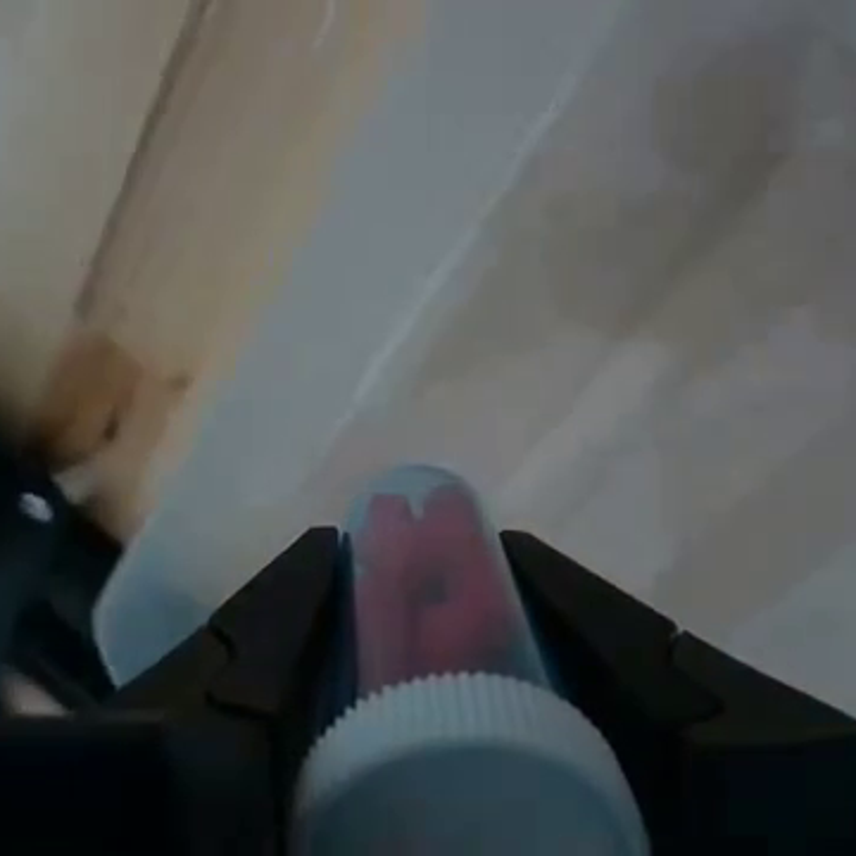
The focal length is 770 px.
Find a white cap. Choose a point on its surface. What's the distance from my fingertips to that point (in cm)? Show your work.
Where the fingertips would meet: at (426, 570), depth: about 11.0 cm
White cap: at (462, 764), depth: about 5.2 cm
Ahead = object depth - fingertip depth = 5.2 - 11.0 = -5.8 cm
Right of the fingertips: about -0.3 cm
Down from the fingertips: about 0.3 cm
Distance = sqrt(ahead^2 + right^2 + down^2) = sqrt((-5.8)^2 + (-0.3)^2 + 0.3^2) = 5.8 cm
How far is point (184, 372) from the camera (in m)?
0.241
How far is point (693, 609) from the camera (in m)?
0.205
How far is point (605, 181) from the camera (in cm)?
17.4
